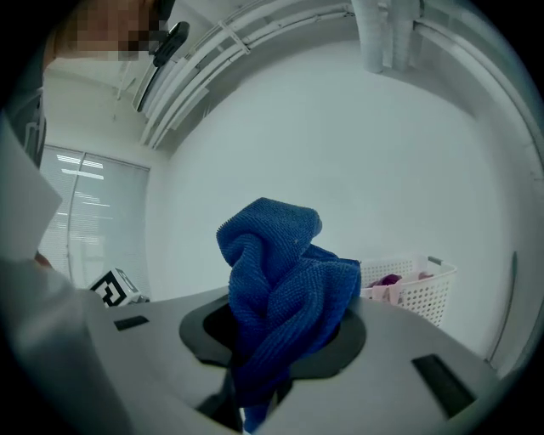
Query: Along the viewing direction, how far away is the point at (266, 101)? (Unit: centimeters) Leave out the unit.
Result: 76.6
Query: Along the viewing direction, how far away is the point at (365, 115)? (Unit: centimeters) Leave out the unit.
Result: 44.5
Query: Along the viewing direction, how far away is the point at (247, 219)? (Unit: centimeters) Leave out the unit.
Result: 8.2
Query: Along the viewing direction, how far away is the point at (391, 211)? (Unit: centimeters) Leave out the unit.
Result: 39.6
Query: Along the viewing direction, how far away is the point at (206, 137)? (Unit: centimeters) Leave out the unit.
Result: 114.0
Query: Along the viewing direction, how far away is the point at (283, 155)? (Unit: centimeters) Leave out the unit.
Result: 65.9
